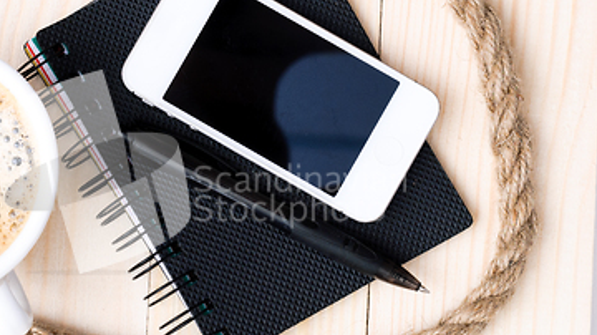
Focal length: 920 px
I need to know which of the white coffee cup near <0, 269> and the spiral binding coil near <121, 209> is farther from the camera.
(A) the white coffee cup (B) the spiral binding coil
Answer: (B) the spiral binding coil
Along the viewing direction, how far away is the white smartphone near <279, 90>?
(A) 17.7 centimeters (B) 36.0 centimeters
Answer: (B) 36.0 centimeters
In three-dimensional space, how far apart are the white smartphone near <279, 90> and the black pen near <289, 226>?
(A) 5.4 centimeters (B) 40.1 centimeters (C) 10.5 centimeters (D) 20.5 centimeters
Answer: (A) 5.4 centimeters
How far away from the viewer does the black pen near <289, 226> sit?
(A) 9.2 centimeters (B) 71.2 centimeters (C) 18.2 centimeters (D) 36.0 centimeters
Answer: (D) 36.0 centimeters
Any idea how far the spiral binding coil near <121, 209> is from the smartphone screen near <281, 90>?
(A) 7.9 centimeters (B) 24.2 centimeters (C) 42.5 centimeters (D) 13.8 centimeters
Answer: (A) 7.9 centimeters
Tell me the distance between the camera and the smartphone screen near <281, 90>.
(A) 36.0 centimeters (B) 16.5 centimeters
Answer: (A) 36.0 centimeters
